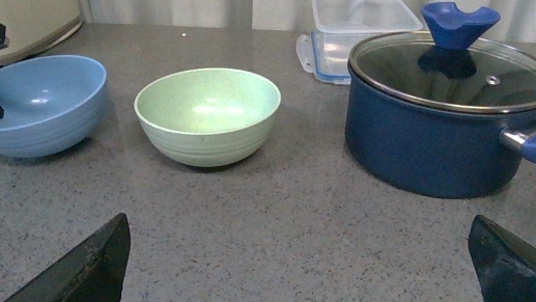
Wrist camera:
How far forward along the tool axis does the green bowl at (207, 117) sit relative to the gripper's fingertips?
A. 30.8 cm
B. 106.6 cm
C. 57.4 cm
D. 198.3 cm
A
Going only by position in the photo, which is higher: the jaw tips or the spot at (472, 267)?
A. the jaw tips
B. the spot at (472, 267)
A
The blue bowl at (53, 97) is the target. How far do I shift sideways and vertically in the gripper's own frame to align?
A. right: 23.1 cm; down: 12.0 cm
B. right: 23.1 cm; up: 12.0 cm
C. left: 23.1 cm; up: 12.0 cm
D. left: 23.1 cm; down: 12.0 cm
D
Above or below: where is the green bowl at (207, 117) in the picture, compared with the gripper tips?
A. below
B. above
B
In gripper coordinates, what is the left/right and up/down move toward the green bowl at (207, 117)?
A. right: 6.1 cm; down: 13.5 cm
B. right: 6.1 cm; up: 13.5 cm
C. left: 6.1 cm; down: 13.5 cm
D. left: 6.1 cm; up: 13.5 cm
C
